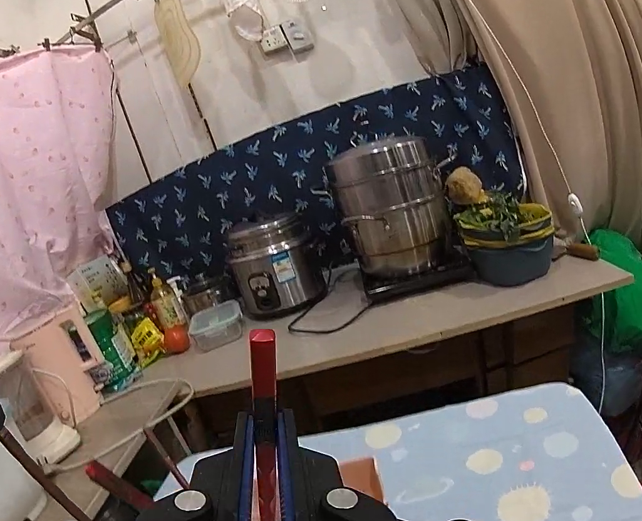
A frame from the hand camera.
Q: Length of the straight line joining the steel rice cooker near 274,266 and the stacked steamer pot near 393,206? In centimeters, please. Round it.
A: Roughly 35cm in a straight line.
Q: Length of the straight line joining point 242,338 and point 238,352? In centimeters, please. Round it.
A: Roughly 9cm in a straight line.
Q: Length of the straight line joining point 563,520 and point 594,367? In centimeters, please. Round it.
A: Roughly 76cm in a straight line.
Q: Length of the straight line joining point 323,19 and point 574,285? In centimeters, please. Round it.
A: Roughly 115cm in a straight line.
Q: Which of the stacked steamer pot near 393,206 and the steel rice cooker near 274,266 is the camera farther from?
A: The steel rice cooker, it's more distant.
